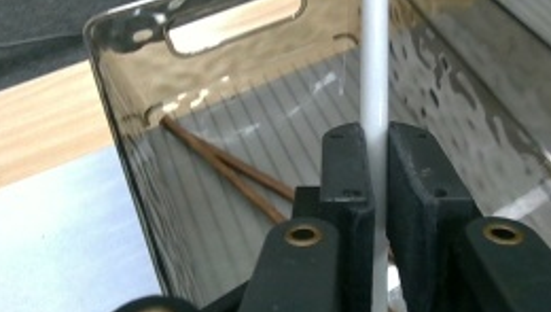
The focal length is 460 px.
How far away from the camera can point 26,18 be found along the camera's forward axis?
133.1 centimetres

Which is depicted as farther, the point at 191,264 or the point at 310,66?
the point at 310,66

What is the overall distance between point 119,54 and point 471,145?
190 mm

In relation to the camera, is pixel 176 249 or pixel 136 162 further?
pixel 176 249

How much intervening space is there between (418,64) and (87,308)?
0.207 meters

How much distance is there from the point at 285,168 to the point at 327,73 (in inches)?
2.92

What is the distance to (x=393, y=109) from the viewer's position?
0.904 feet

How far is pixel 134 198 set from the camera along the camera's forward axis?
0.183 meters

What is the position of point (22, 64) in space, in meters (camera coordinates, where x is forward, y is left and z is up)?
(1.245, 0.636, 0.234)

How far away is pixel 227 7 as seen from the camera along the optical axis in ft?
0.826

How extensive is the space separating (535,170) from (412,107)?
9.5cm

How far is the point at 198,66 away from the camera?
287 millimetres

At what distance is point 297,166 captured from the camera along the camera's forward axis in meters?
0.264

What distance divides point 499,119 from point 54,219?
9.24 inches

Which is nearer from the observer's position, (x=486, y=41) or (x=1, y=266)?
(x=486, y=41)

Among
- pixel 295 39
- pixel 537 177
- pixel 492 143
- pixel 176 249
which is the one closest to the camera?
pixel 537 177

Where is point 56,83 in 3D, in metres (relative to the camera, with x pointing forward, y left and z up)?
(0.345, 0.153, 0.052)

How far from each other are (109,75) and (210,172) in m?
0.074

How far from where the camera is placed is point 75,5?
1340 millimetres

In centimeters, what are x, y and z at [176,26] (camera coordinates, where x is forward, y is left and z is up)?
(25.5, 5.2, 7.0)

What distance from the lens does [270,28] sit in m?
0.281

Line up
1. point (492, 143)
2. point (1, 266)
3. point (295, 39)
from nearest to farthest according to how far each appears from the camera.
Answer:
point (492, 143)
point (1, 266)
point (295, 39)

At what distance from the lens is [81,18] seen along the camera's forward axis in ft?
4.297
